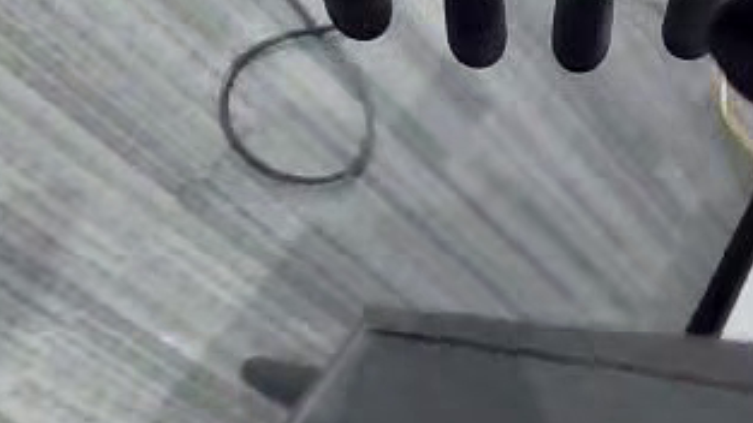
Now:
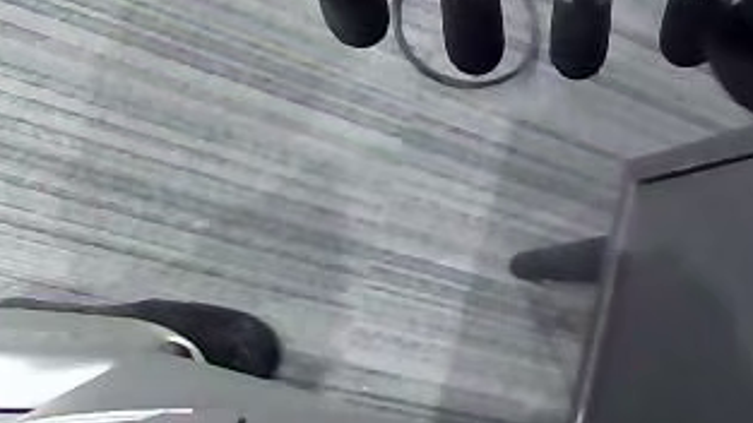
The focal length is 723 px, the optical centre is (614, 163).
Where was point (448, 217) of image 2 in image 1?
[194, 294]
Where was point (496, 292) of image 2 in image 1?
[215, 390]
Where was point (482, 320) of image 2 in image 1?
[185, 416]
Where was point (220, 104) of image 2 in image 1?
out of view
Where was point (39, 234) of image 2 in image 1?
out of view
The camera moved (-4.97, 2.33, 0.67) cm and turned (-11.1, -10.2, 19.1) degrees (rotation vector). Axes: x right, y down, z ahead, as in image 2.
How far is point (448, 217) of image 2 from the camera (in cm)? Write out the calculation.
In image 1: (194, 294)
Lens distortion: small
With the camera's turn undone = (194, 294) rotated by (11.1, 10.2, -19.1) degrees = (395, 247)
Shift in x = 395 - 448 = -53 px
Pixels from centre = 395 - 614 = -219 px
Depth = (focal length * move right - pixels from centre * move ahead) / shift = (723 * (-4.97) - (-219) * 0.67) / (-53) = (-3593.31 - (-146.73)) / (-53) = -3446.58 / (-53) = 65.0 cm
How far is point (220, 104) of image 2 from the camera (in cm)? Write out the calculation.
In image 1: out of view, so can't triangulate
Depth ~ 56.2 cm
